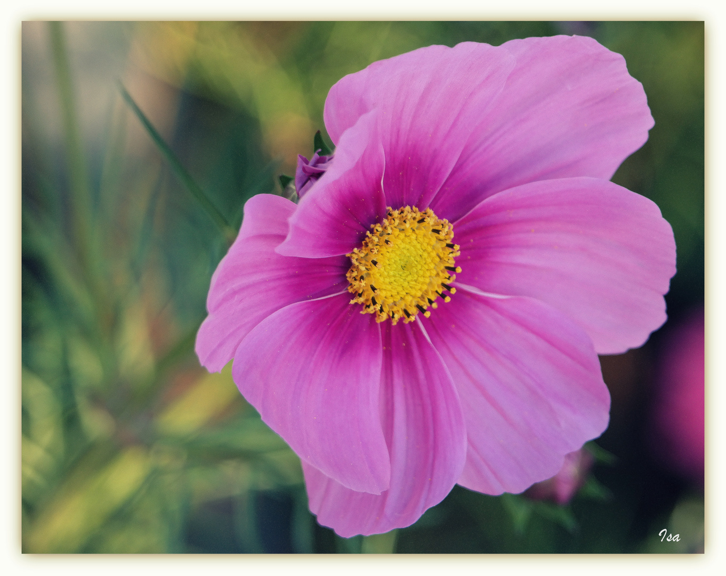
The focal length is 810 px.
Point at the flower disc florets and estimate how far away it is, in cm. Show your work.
Location: (404, 264)
Endpoints: (365, 312), (441, 219)
Apparent size = √((441 − 365)² + (312 − 219)²) = 120 px
True size ≈ 1.7 cm
Depth = focal length × true size / apparent size = 810 × 1.7 / 120 = 11.5 cm
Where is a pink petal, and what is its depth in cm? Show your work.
Location: (551, 121)
Endpoints: (431, 204), (627, 71)
Apparent size = √((627 − 431)² + (204 − 71)²) = 237 px
True size ≈ 3.2 cm
Depth = focal length × true size / apparent size = 810 × 3.2 / 237 = 10.9 cm
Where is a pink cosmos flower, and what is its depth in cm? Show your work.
Location: (446, 276)
Endpoints: (308, 494), (603, 47)
Apparent size = √((603 − 308)² + (494 − 47)²) = 536 px
True size ≈ 7.5 cm
Depth = focal length × true size / apparent size = 810 × 7.5 / 536 = 11.3 cm
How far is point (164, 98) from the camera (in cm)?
16.4
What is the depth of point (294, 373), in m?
0.111
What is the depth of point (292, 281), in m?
0.110
